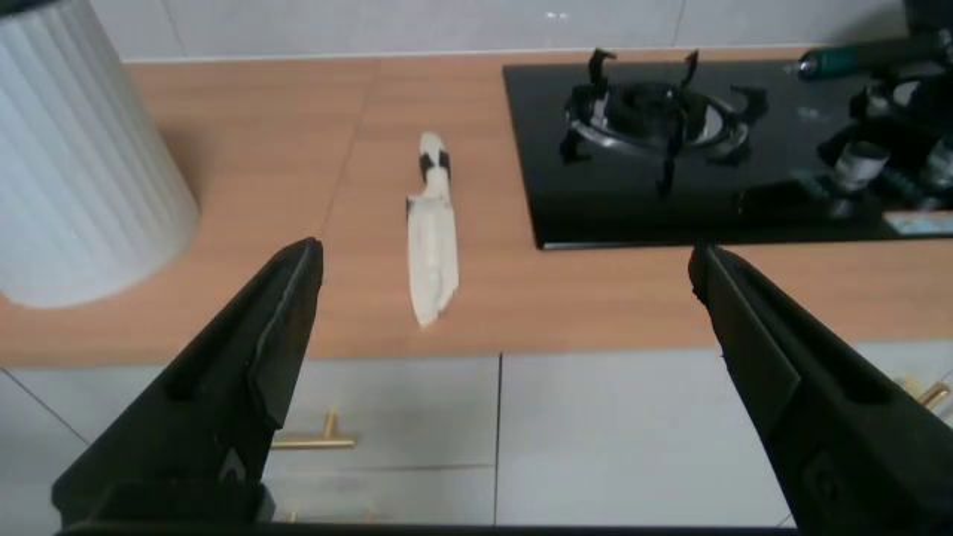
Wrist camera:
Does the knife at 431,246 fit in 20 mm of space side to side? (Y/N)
N
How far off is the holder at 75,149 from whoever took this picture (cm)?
The holder at 75,149 sits about 31.9 cm away.
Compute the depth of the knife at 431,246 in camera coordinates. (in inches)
Around 14.8 in.
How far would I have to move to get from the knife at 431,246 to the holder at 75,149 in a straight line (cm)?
My estimate is 24.5 cm.
